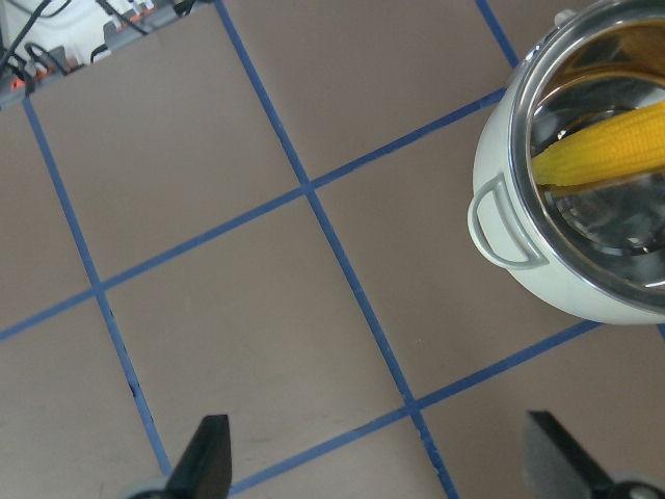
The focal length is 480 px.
> how much to nudge the hand left or right for the corn
Reply in plain English.
20.8 cm right, more or less.
> Report the depth value at the corn. Reply in plain English.
The corn sits about 37.0 cm away.
> in gripper frame, up/down to the corn? Reply in plain English.
Around 11.6 cm up, I think.
